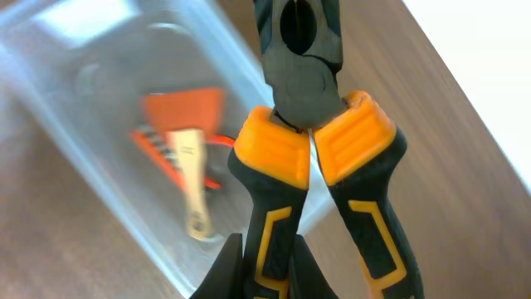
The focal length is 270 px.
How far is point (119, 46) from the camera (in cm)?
34.5
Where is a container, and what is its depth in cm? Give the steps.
Pixel: (93, 53)
Endpoints: (76, 169), (236, 34)
Apparent span = √((236 - 76)² + (169 - 34)²) = 209 px
True span ≈ 26.9 cm
Distance = focal length × true span / apparent span = 270 × 26.9 / 209 = 34.8 cm
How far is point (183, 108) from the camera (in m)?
0.345
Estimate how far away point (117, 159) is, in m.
0.334
